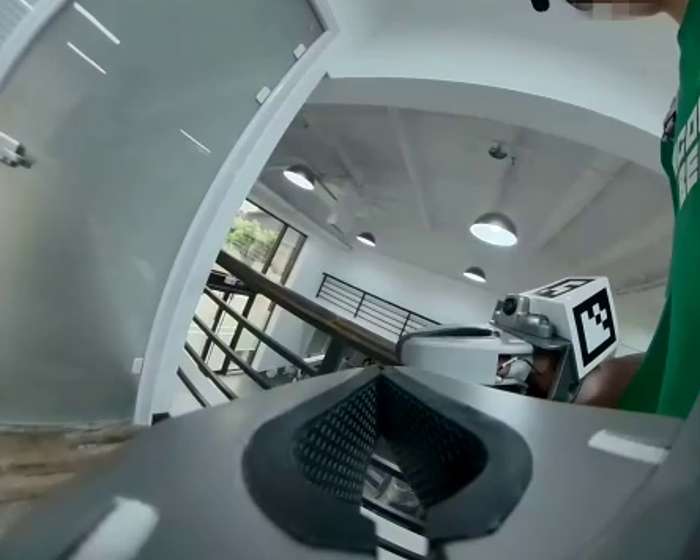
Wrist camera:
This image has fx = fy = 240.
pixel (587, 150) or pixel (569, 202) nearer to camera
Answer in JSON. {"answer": "pixel (587, 150)"}
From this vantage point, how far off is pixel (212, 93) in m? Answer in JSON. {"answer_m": 0.73}
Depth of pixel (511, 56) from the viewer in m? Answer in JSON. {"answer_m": 0.68}
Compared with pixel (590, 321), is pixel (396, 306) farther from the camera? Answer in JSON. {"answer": true}
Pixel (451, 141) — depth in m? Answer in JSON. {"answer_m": 2.73}
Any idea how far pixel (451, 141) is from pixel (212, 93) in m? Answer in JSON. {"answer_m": 3.02}
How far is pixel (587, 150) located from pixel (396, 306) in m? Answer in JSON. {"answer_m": 5.49}
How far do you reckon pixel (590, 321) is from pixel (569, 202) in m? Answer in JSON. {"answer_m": 4.20}
